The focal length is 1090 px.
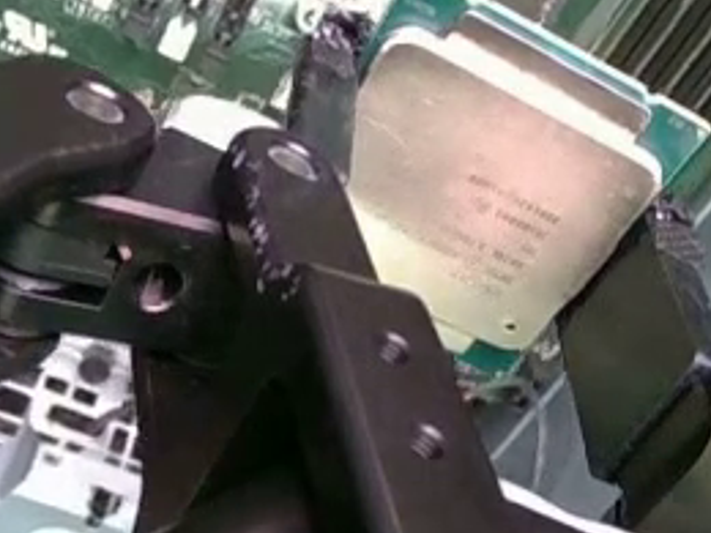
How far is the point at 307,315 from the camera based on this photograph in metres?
0.088

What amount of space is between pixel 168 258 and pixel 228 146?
0.054ft

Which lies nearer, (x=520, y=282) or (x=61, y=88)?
(x=61, y=88)

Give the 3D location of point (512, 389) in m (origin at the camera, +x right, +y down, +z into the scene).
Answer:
(0.051, 0.039, 0.347)

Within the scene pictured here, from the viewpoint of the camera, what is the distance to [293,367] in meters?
0.087

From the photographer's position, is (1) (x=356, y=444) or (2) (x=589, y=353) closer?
(1) (x=356, y=444)

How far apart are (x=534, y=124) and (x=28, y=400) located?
10.09 inches

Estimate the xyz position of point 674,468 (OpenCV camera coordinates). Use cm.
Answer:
(3.7, 2.3, 12.3)

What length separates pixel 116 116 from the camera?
0.345ft

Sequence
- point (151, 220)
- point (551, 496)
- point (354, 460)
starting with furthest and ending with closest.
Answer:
1. point (551, 496)
2. point (151, 220)
3. point (354, 460)

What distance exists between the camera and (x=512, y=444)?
35.3 centimetres

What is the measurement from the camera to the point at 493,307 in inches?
6.15

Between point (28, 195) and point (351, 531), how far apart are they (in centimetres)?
4.1

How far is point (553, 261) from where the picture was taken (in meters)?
0.151

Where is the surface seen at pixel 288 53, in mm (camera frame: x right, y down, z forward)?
(-17, -56, 285)

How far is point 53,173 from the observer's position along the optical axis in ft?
0.311

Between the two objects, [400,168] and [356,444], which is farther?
[400,168]

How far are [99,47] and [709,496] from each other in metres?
0.221

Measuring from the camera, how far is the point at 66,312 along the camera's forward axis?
10.3 cm

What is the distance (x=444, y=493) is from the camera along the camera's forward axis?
75 millimetres

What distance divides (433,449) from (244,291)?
29mm

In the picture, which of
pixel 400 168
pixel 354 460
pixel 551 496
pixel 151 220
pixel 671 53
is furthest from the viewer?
pixel 551 496

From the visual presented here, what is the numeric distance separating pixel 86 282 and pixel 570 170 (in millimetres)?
67
